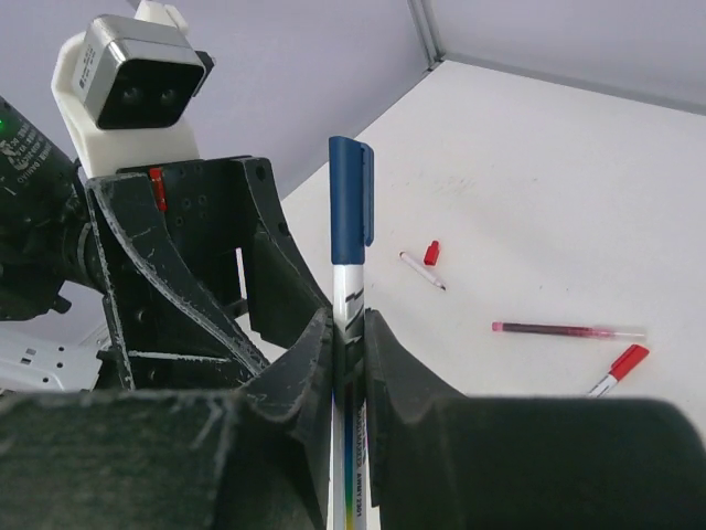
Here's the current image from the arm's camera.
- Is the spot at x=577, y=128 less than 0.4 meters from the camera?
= Nope
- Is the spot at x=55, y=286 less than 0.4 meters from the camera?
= Yep
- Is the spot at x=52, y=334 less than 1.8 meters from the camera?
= Yep
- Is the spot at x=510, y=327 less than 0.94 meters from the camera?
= Yep
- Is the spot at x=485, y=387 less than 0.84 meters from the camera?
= Yep
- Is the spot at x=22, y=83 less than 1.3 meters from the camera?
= Yep
